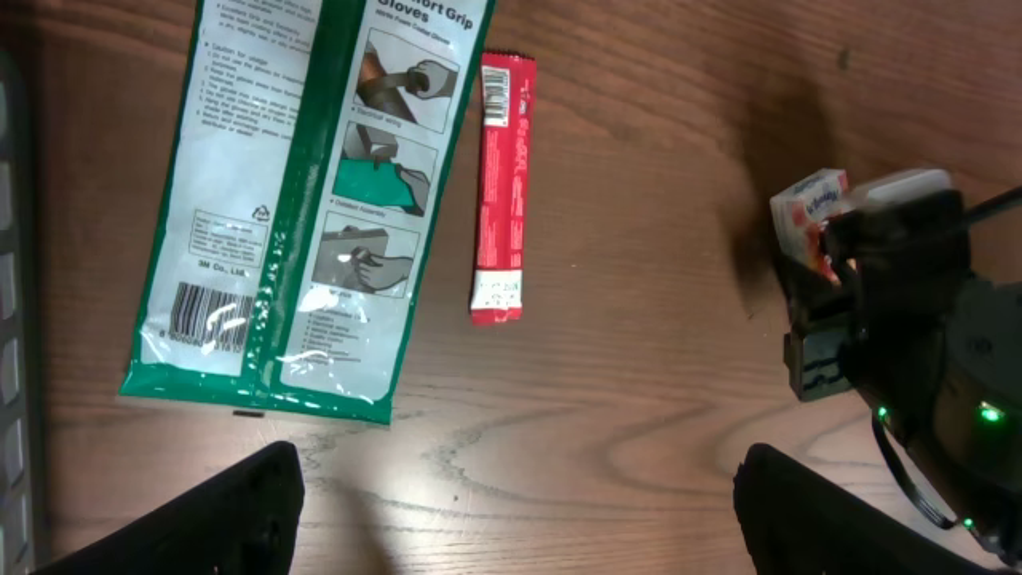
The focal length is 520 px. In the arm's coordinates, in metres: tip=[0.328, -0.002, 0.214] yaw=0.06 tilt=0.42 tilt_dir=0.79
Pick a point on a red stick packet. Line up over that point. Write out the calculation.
Red stick packet: at (508, 69)
Where the gripper would land: (396, 284)
Gap right in the image ≈ 0.066 m
Gap up in the image ≈ 0.119 m
Image right, in the arm's axes = (cos(yaw), sin(yaw)) = (cos(0.06), sin(0.06)) = (0.998, 0.060)
Image up, in the arm's axes = (-sin(yaw), cos(yaw)) = (-0.060, 0.998)
Move = gap right × image right + gap up × image up = 0.066 × (0.998, 0.060) + 0.119 × (-0.060, 0.998) = (0.059, 0.123) m
Target = tip + move = (0.328, -0.002) + (0.059, 0.123) = (0.387, 0.121) m
Distance to move = √(0.059² + 0.123²) = 0.136 m
Lined up to begin with (within 0.02 m)? 0.136 ≥ 0.02, so no
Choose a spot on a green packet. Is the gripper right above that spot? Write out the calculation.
Green packet: at (328, 80)
Where the gripper would land: (396, 284)
Gap right in the image ≈ -0.031 m
Gap up in the image ≈ 0.105 m
Image right, in the arm's axes = (cos(yaw), sin(yaw)) = (cos(0.06), sin(0.06)) = (0.998, 0.060)
Image up, in the arm's axes = (-sin(yaw), cos(yaw)) = (-0.060, 0.998)
Move = gap right × image right + gap up × image up = -0.031 × (0.998, 0.060) + 0.105 × (-0.060, 0.998) = (-0.037, 0.103) m
Target = tip + move = (0.328, -0.002) + (-0.037, 0.103) = (0.291, 0.101) m
Distance to move = √((-0.037)² + 0.103²) = 0.109 m
Lined up (within 0.02 m)? 0.109 ≥ 0.02, so no
